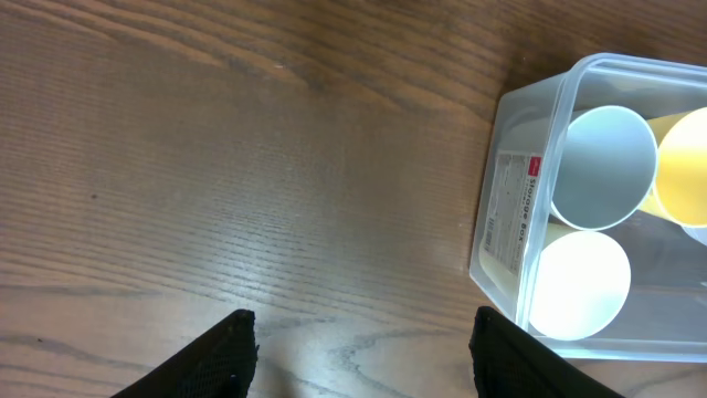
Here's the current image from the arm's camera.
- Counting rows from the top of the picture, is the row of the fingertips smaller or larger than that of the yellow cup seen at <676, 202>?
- Larger.
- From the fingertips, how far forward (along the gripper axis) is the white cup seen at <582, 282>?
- 11 cm.
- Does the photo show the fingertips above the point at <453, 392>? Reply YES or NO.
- YES.
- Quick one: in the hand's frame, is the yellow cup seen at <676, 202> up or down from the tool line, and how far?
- Down by 3 cm.
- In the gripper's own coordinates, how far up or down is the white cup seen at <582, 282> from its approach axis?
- Down by 8 cm.
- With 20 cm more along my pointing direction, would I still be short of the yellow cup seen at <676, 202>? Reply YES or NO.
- NO.
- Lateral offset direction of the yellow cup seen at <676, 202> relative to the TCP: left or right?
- Right.
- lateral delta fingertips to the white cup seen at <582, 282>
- Right by 15 cm.
